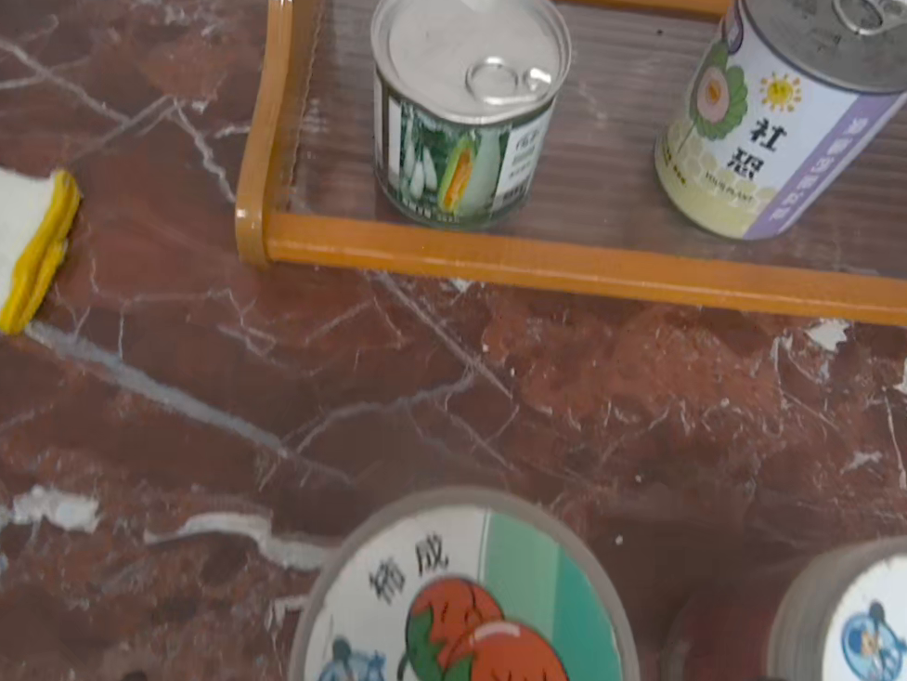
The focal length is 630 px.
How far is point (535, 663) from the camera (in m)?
0.148
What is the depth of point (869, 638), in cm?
15.6
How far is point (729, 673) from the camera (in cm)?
18.3
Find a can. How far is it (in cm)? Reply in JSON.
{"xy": [831, 35], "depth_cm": 22.3}
